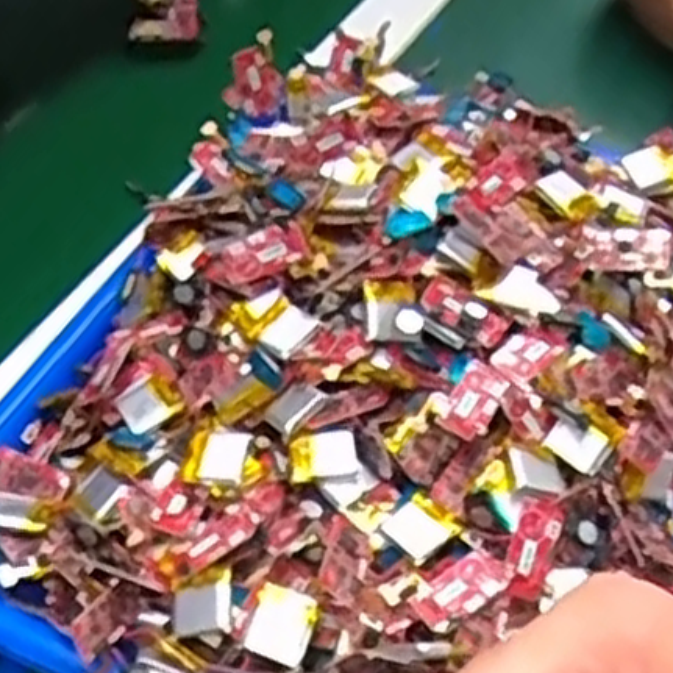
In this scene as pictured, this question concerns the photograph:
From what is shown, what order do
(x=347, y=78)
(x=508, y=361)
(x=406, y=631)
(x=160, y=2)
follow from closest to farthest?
(x=406, y=631) < (x=508, y=361) < (x=347, y=78) < (x=160, y=2)

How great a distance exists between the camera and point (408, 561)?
338 millimetres

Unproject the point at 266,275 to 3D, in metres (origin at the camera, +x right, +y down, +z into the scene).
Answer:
(-0.025, -0.022, 0.401)

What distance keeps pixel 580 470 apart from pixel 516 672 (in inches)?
6.61

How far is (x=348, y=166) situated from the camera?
1.435 ft

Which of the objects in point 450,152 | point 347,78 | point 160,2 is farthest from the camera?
point 160,2

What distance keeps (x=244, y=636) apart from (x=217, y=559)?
0.025 m

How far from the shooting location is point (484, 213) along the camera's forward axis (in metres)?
0.407

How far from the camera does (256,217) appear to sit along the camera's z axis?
0.423m

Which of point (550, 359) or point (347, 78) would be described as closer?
point (550, 359)

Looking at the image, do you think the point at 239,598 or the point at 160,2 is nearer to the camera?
the point at 239,598

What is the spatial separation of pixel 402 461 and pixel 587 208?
0.133 metres

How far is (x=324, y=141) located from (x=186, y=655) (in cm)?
20.3

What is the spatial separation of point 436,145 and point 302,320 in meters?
0.092

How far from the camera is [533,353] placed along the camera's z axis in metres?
0.377

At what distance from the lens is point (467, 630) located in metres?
0.331

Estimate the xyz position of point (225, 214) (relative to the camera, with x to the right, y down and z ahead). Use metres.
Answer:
(-0.041, -0.045, 0.417)

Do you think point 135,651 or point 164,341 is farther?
point 164,341

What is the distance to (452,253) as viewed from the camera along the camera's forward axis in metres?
0.403

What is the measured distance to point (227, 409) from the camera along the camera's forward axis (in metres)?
0.386

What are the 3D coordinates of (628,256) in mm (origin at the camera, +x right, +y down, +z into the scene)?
(105, -28, 403)

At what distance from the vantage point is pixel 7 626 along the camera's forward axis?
13.84 inches

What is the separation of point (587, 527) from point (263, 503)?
0.344ft
